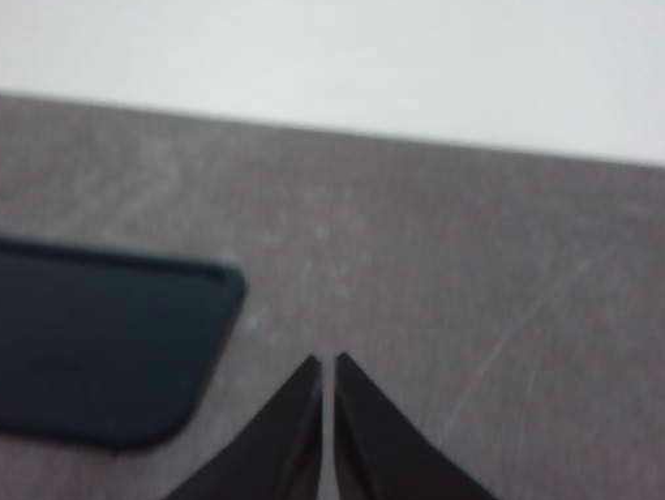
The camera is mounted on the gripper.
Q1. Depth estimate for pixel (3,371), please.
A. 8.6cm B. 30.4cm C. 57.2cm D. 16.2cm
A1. B

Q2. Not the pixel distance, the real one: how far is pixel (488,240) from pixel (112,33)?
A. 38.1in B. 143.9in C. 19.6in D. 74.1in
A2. C

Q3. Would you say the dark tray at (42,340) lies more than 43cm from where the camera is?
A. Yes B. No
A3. B

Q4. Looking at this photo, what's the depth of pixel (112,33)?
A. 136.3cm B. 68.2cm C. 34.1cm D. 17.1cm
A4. B

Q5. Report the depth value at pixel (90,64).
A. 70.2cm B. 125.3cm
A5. A

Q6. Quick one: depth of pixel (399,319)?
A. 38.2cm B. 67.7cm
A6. A

